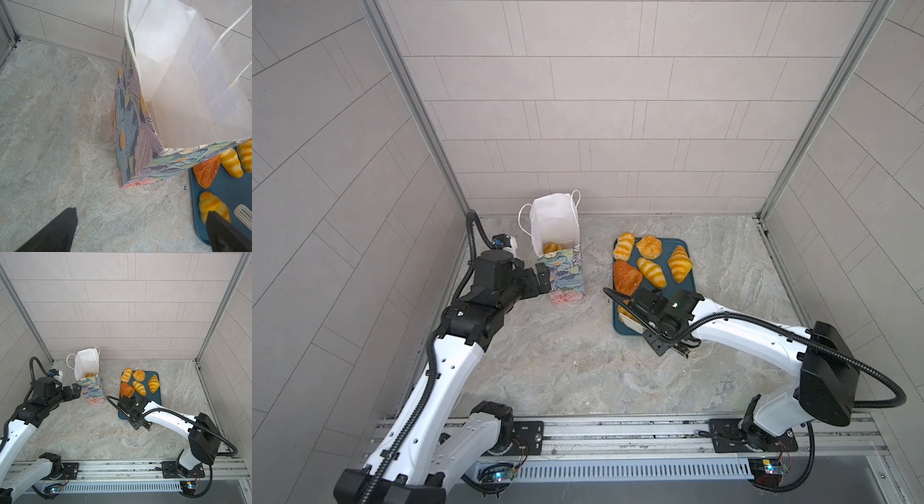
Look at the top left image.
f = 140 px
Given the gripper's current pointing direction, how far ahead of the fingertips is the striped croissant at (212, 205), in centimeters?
17 centimeters or so.
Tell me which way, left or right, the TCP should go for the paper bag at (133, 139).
Should be left.
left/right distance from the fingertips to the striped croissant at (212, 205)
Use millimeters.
Looks like 175 millimeters right.
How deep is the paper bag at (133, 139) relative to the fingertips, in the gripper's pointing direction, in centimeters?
Around 10 centimeters forward.
